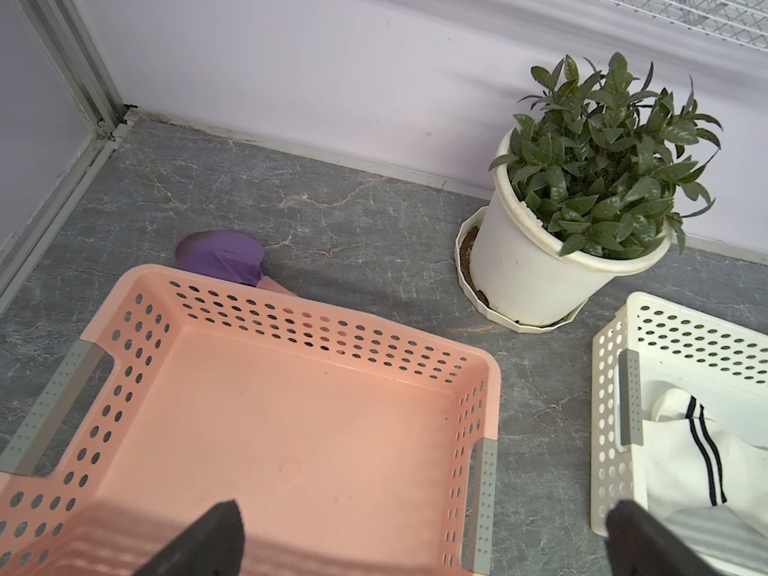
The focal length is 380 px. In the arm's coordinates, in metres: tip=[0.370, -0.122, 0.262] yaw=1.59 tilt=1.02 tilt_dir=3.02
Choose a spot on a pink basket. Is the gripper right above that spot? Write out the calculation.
Pink basket: at (283, 445)
Spot straight below the gripper: (352, 541)
Error right in the image ≈ -0.065 m
Error up in the image ≈ 0.067 m
Image right, in the arm's axes = (cos(yaw), sin(yaw)) = (cos(1.59), sin(1.59)) = (-0.019, 1.000)
Image up, in the arm's axes = (-sin(yaw), cos(yaw)) = (-1.000, -0.019)
Move = error right · image right + error up · image up = -0.065 · (-0.019, 1.000) + 0.067 · (-1.000, -0.019) = (-0.066, -0.066) m
New position = tip + move = (0.370, -0.122) + (-0.066, -0.066) = (0.304, -0.188) m
Length of the move = √((-0.066)² + (-0.066)²) = 0.093 m
Lined up (within 0.02 m)? 0.093 ≥ 0.02, so no
